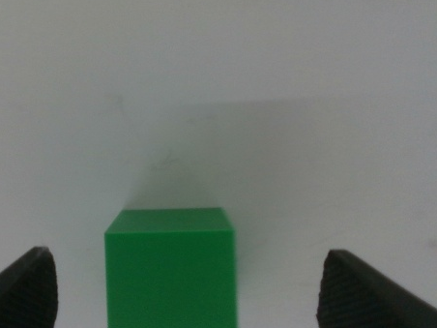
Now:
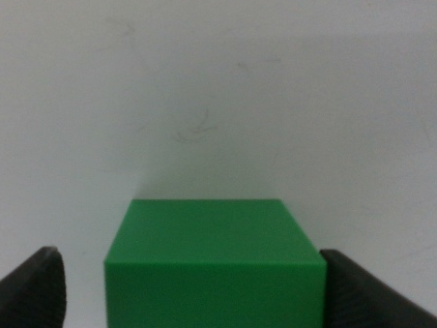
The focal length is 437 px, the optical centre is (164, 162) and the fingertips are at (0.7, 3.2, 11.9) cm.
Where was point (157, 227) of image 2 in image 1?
[138, 221]
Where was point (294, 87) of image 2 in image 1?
[225, 134]
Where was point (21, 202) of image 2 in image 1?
[44, 213]
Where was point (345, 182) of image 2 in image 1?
[264, 194]
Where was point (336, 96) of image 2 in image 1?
[253, 139]
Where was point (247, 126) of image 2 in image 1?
[196, 159]
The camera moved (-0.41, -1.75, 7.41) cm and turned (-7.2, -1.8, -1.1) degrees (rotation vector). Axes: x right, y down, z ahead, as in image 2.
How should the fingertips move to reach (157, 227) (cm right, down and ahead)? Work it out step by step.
In image 1: (138, 221)
Lens distortion: small
Without the rotation = (138, 221) rotated by (7.2, 1.8, 1.1) degrees = (151, 165)
Parallax in y = 165 - 227 = -62 px
Pixels from centre = 165 - 162 = 3 px
Depth = (focal length · move down - pixels from centre · move ahead) / parallax = (437 · (-1.75) - 3 · 7.41) / (-62) = (-764.75 - 22.23) / (-62) = -786.98 / (-62) = 12.7 cm
Right of the camera = (x - centre x) · depth / focal length = (157 - 164) · 12.7 / 437 = -0.2 cm
Down from the camera = (y - centre y) · depth / focal length = (227 - 162) · 12.7 / 437 = 1.9 cm
From the fingertips = (right, down, depth) - fingertips = (-0.2, 1.9, 12.7) - (0.7, 3.2, 11.9) = (-0.9, -1.3, 0.8) cm
Between the fingers? maybe
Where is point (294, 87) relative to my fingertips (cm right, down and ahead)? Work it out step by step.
In image 1: (225, 134)
Lens distortion: small
Without the rotation = (225, 134) rotated by (7.2, 1.8, 1.1) degrees = (241, 79)
Parallax in x = 241 - 294 = -53 px
Pixels from centre = 241 - 164 = 77 px
Depth = (focal length · move right - pixels from centre · move ahead) / parallax = (437 · (-0.41) - 77 · 7.41) / (-53) = (-179.17 - 570.57) / (-53) = -749.74 / (-53) = 14.1 cm
Right of the camera = (x - centre x) · depth / focal length = (294 - 164) · 14.1 / 437 = 4.2 cm
Down from the camera = (y - centre y) · depth / focal length = (87 - 162) · 14.1 / 437 = -2.4 cm
From the fingertips = (right, down, depth) - fingertips = (4.2, -2.4, 14.1) - (0.7, 3.2, 11.9) = (3.5, -5.6, 2.2) cm
Between the fingers? no
